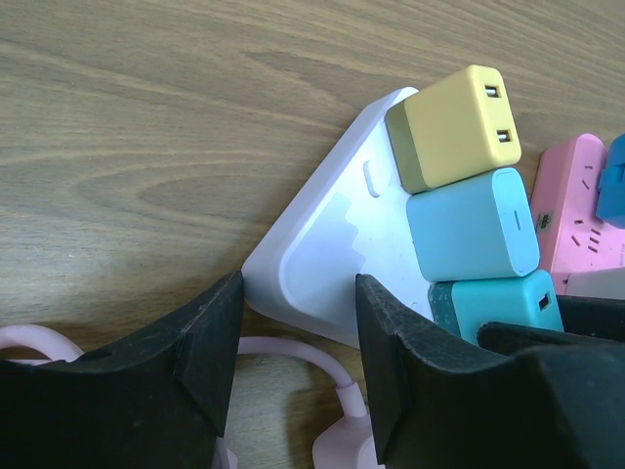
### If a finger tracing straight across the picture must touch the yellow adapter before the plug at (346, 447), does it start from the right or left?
Right

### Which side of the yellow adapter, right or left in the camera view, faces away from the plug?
Right

